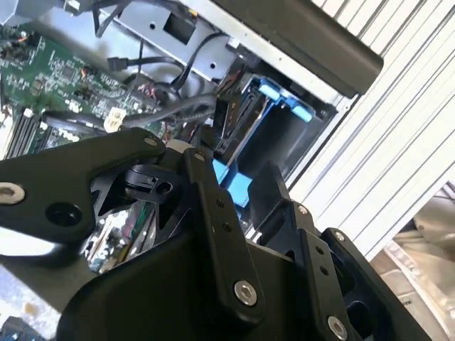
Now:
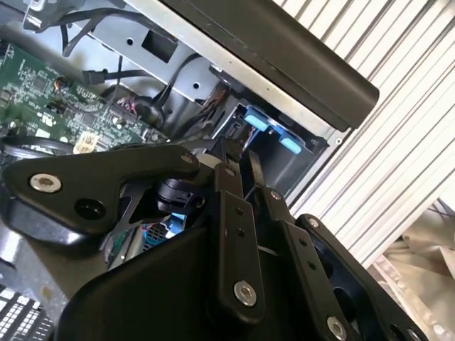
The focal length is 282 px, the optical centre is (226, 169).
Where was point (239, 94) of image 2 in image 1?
[253, 69]
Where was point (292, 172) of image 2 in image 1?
[304, 142]
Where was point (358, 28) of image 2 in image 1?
[365, 12]
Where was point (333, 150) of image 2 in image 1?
[342, 116]
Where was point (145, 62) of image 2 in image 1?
[166, 44]
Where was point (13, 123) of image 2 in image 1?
[44, 110]
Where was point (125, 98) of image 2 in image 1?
[145, 84]
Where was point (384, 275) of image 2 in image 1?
[397, 262]
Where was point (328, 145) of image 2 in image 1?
[336, 112]
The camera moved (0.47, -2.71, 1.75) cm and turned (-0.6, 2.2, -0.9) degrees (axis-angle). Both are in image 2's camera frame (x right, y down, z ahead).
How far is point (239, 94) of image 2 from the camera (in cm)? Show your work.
Same point in image 1: (253, 69)
Lens distortion: small
Without the rotation = (253, 69) rotated by (0.6, -2.2, 0.9) degrees = (244, 66)
Parallax in y = 66 - 94 = -28 px
Pixels from centre = 66 - 169 = -103 px
Depth = (focal length * move down - pixels from centre * move ahead) / parallax = (282 * (-2.71) - (-103) * 1.75) / (-28) = (-764.22 - (-180.25)) / (-28) = -583.97 / (-28) = 20.9 cm
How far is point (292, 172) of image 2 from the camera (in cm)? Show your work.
Same point in image 1: (304, 142)
Lens distortion: small
Without the rotation = (304, 142) rotated by (0.6, -2.2, 0.9) degrees = (293, 140)
Parallax in y = 140 - 172 = -32 px
Pixels from centre = 140 - 169 = -29 px
Depth = (focal length * move down - pixels from centre * move ahead) / parallax = (282 * (-2.71) - (-29) * 1.75) / (-32) = (-764.22 - (-50.75)) / (-32) = -713.47 / (-32) = 22.3 cm
